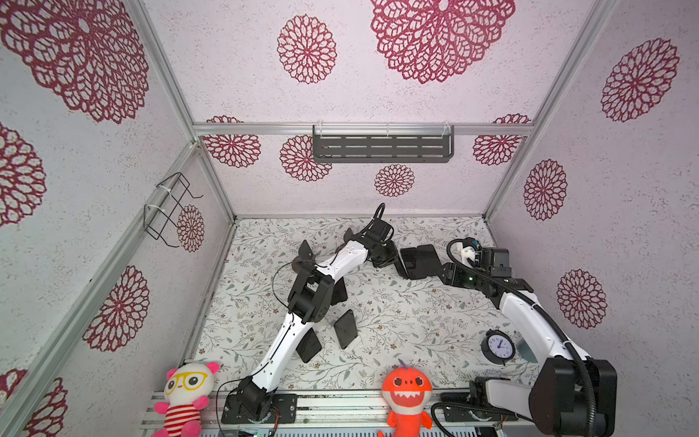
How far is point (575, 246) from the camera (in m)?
0.819
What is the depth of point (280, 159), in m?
1.057
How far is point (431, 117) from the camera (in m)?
0.938
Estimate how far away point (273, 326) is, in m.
0.914
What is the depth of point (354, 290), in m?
0.997
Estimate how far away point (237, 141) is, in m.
0.998
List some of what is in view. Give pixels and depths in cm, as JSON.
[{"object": "phone on back-left stand", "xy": [424, 257], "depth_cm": 111.8}, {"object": "black alarm clock", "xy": [496, 346], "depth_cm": 84.0}, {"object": "pink striped plush toy", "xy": [187, 388], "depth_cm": 72.2}, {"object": "front-right phone on white stand", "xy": [346, 330], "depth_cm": 92.4}, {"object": "red shark plush toy", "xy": [407, 392], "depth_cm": 70.4}]
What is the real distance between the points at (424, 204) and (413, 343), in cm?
64.4
